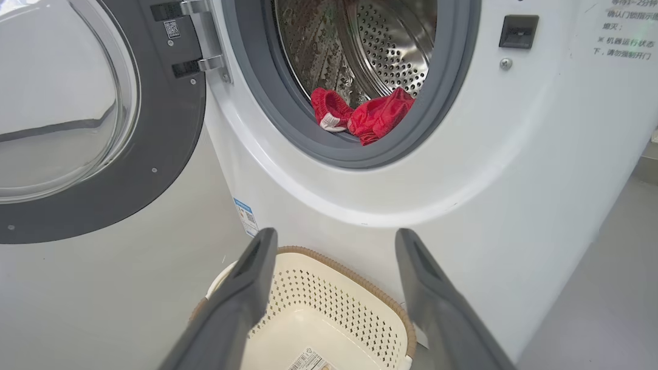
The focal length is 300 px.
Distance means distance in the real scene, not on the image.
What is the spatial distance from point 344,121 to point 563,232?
0.322 m

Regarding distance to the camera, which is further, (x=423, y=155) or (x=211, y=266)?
(x=211, y=266)

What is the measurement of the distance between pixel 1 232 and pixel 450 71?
0.597 metres

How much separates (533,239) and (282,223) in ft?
1.393

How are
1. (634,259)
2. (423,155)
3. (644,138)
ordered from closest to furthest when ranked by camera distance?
(644,138)
(423,155)
(634,259)

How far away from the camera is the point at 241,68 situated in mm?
471

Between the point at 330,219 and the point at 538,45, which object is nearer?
the point at 538,45

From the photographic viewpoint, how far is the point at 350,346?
0.507m

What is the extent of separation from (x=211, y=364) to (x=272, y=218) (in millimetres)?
554

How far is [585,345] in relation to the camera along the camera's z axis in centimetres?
47.0

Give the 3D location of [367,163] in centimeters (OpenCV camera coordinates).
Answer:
(5.0, -2.7, 38.4)

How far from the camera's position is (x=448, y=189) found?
318mm

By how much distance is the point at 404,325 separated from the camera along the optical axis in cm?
38.1

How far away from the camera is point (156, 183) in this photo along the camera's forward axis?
0.496 metres

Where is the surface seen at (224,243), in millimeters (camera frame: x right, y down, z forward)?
(-283, 159, 788)

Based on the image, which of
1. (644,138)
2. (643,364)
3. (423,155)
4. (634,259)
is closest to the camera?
(644,138)

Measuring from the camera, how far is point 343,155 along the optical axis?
1.339 ft

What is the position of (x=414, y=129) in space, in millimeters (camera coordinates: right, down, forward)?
(89, -57, 317)

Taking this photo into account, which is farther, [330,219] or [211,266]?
[211,266]

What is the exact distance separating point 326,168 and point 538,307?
12.14 inches

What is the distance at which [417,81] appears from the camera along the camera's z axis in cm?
68.0

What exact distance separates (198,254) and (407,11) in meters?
0.756

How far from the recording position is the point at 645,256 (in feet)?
2.011
